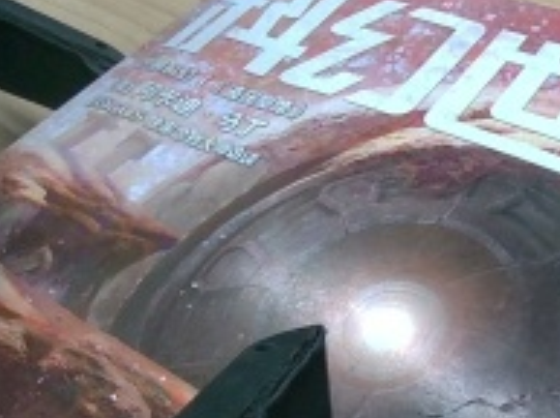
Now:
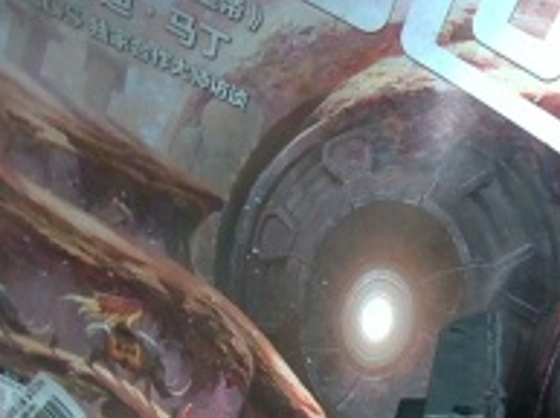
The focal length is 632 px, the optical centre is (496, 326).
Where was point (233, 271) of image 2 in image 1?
moved
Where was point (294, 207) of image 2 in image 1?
moved
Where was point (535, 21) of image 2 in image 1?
moved
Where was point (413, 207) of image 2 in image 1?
moved
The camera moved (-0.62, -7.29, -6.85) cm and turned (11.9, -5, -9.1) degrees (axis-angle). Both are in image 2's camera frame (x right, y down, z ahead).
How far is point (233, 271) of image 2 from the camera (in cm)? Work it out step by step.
Match in image 1: it moved, so can't triangulate
Estimated depth ≈ 15.4 cm
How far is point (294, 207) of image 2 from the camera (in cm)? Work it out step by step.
Match in image 1: it moved, so can't triangulate
Estimated depth ≈ 13.6 cm
